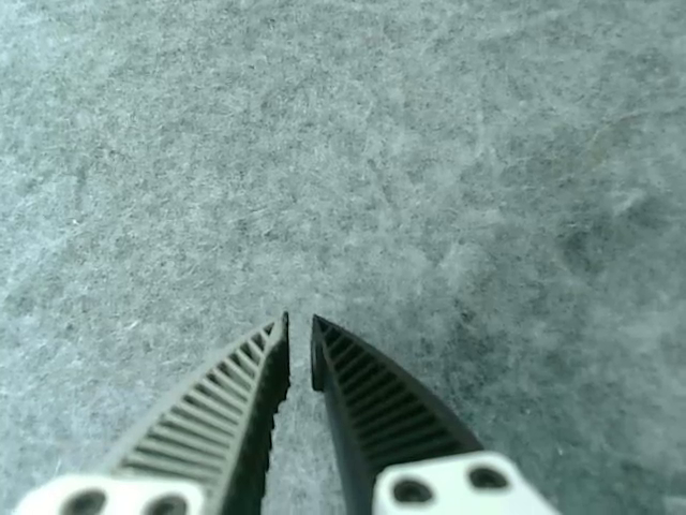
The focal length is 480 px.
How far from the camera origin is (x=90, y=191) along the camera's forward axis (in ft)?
0.631

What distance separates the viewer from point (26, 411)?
175 mm

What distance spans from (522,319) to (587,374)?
26 mm

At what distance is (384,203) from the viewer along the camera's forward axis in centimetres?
17.9

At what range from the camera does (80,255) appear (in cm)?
18.7

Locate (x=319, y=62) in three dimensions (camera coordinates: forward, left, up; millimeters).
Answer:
(193, 9, 79)

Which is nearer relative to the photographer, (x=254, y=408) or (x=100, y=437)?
(x=254, y=408)

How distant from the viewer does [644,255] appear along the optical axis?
165mm

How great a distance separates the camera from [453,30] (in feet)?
0.626

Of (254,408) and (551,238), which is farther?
(551,238)

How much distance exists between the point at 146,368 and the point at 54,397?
0.036 metres

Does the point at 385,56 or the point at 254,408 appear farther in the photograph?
the point at 385,56

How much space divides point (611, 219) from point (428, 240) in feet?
0.208

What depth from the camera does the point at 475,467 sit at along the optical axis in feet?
0.252

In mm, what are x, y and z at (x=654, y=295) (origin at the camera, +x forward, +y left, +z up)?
(162, -104, -11)

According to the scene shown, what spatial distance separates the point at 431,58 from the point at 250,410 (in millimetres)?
153

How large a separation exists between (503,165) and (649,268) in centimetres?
6.0

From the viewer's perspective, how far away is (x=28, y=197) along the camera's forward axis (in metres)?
0.194

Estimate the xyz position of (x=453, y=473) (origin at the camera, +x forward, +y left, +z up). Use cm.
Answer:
(7.5, -1.7, -3.3)

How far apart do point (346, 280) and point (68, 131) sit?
0.432 feet

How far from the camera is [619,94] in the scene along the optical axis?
0.587 ft
